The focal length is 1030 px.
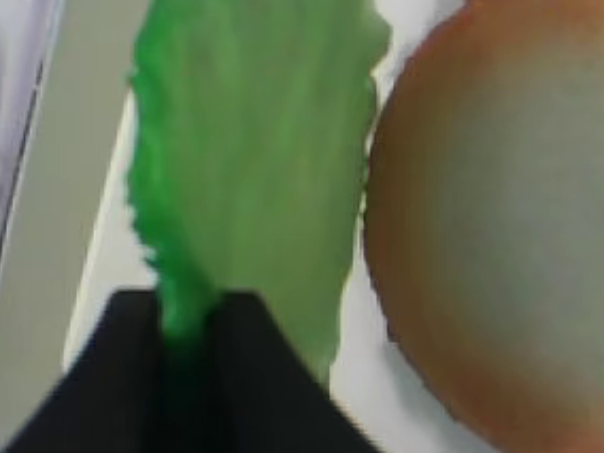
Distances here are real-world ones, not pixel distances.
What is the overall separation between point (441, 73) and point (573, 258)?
1.61 inches

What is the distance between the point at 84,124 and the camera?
10.04 inches

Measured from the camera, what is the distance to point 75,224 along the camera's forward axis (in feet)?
0.872

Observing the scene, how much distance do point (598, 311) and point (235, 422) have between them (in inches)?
4.57

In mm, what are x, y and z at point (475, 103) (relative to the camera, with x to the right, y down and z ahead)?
(32, -23, 195)

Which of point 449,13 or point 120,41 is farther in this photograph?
point 120,41

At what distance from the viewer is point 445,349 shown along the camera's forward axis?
0.205 metres

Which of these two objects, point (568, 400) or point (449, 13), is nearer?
point (568, 400)

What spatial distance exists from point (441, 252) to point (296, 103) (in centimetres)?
7.0

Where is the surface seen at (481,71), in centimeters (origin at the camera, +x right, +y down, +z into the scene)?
(3.3, -2.9, 19.4)

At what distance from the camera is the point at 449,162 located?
199mm

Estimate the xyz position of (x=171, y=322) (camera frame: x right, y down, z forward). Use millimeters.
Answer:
(-14, 10, 111)

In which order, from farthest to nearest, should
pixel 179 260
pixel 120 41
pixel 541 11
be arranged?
pixel 120 41 → pixel 541 11 → pixel 179 260

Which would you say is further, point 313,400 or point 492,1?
point 492,1

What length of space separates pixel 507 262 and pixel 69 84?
0.114 meters

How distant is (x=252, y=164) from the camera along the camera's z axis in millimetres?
132

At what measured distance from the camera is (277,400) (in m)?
0.093

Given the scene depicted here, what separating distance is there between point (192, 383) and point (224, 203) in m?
0.025

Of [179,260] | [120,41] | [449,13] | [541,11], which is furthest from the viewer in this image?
[120,41]

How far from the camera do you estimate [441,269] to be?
0.203m

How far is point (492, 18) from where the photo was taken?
192mm

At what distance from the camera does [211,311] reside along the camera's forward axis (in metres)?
0.112

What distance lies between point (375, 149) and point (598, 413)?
0.062 m
